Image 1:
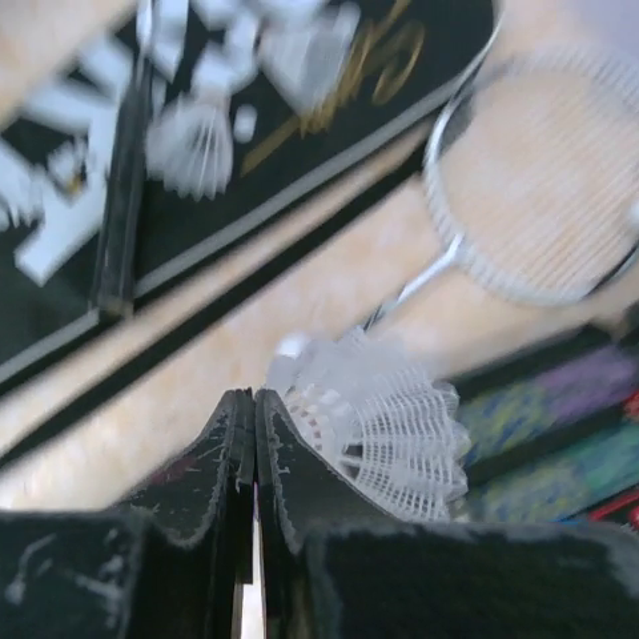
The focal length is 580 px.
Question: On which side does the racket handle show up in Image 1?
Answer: Left

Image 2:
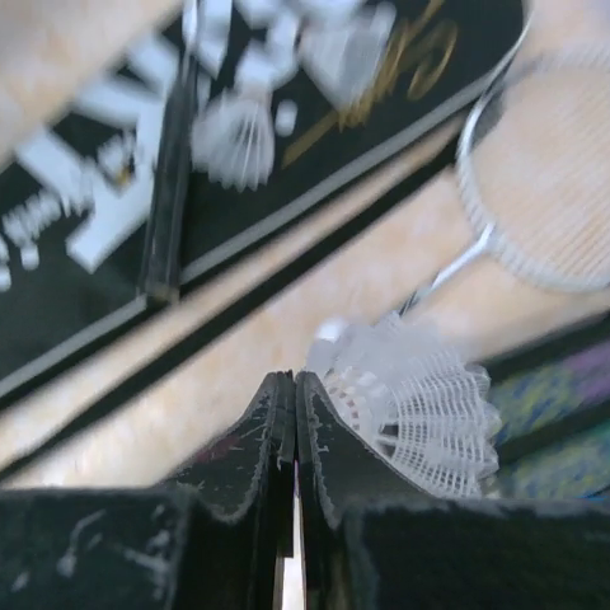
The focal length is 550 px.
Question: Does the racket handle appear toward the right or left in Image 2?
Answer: Left

